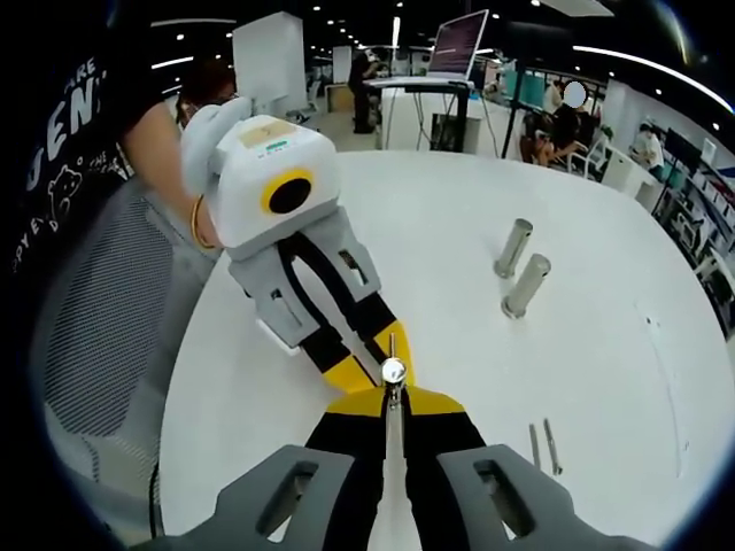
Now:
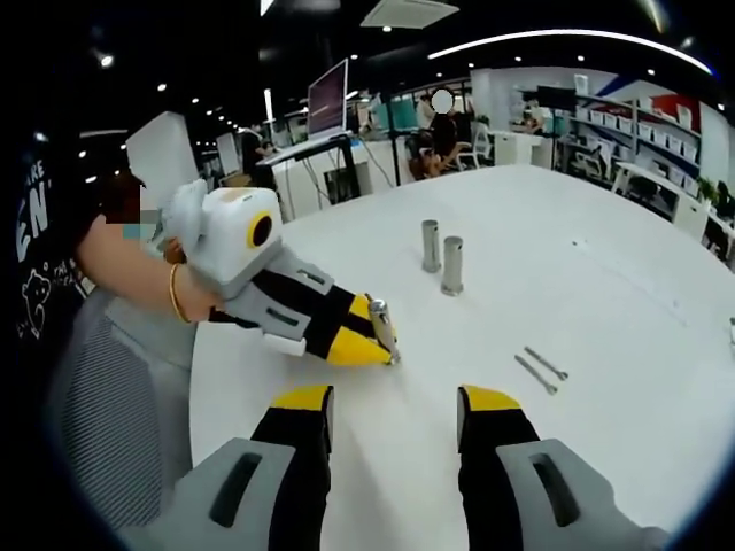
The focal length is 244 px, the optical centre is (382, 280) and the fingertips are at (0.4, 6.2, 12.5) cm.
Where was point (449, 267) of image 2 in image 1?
[523, 287]
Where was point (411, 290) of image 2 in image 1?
[472, 292]
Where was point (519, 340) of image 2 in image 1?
[546, 408]
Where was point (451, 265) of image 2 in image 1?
[526, 287]
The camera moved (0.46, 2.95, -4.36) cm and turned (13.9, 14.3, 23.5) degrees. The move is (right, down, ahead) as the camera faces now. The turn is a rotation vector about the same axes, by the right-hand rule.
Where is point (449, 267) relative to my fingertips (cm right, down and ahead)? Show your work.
In image 1: (523, 287)
Lens distortion: too large to triangulate
Depth by eye: about 25.0 cm
Right of the camera: about 7.0 cm
Down from the camera: about -1.4 cm
Offset = (right, down, depth) - fingertips = (7.0, -1.4, 25.0) - (0.4, 6.2, 12.5) = (6.6, -7.6, 12.5) cm
Between the fingers? no
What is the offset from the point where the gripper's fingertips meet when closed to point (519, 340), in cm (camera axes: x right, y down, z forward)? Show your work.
In image 1: (546, 408)
Lens distortion: noticeable, but triangulation still works here
Without the rotation = (546, 408) rotated by (-13.9, -14.3, -23.5) degrees = (530, 399)
Disparity in y = 399 - 340 = 59 px
Pixels from centre = 399 - 280 = 119 px
Depth = (focal length * move down - pixels from centre * move ahead) / disparity = (244 * 2.95 - 119 * (-4.36)) / 59 = (719.8 - (-518.84)) / 59 = 1238.64 / 59 = 21.0 cm
Right of the camera: about 13.6 cm
Down from the camera: about 6.0 cm
Offset = (right, down, depth) - fingertips = (13.6, 6.0, 21.0) - (0.4, 6.2, 12.5) = (13.2, -0.2, 8.5) cm
Between the fingers? no
